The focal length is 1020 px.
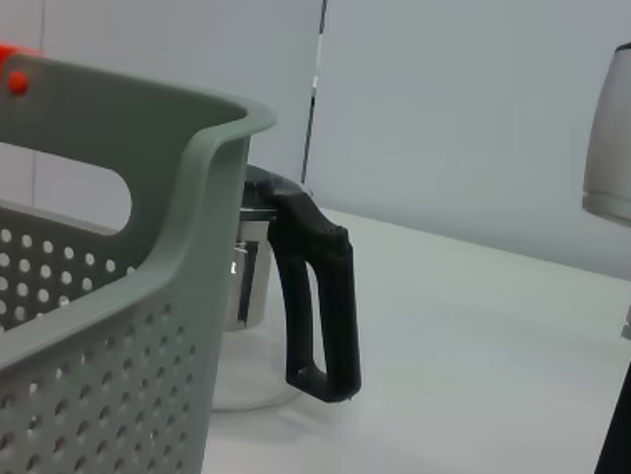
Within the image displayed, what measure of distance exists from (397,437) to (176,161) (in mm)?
238

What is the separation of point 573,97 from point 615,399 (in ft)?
1.05

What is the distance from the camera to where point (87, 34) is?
0.64 meters

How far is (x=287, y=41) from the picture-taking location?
87.9 cm

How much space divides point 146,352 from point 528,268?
23.89 inches

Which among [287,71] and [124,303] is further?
[287,71]

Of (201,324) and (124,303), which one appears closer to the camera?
(124,303)

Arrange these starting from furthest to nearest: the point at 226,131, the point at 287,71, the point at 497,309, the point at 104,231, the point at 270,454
the point at 287,71, the point at 497,309, the point at 270,454, the point at 104,231, the point at 226,131

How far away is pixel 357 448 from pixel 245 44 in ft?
1.28

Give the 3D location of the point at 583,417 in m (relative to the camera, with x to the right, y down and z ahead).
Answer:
(0.158, 0.107, 0.604)

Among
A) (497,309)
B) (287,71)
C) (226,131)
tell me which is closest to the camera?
(226,131)

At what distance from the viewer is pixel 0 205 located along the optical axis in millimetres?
418

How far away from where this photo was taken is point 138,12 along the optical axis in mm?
680

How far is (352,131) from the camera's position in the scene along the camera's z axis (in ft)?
3.09

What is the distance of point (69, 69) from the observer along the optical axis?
392mm

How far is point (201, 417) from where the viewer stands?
1.163 feet

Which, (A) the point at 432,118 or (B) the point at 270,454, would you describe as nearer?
(B) the point at 270,454

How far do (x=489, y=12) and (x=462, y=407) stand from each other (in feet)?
1.33

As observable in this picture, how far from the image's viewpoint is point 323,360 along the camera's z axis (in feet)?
1.84

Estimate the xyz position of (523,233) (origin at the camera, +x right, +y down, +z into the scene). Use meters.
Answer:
(0.187, -0.003, 0.910)

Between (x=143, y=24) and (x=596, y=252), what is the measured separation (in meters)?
0.45

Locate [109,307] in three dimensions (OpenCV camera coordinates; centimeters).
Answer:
(-5.1, 1.7, 25.9)

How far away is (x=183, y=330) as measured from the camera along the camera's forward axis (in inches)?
12.62
